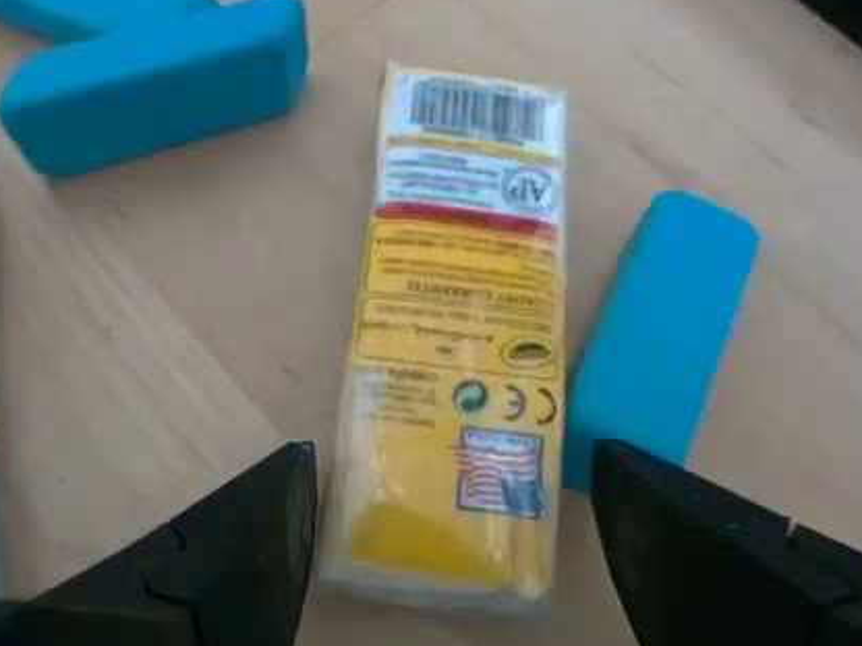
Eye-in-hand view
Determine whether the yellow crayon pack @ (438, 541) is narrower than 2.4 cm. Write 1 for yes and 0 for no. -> 0
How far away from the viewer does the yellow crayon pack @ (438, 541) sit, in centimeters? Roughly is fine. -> 10 cm
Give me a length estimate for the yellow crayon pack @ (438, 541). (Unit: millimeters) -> 94 mm
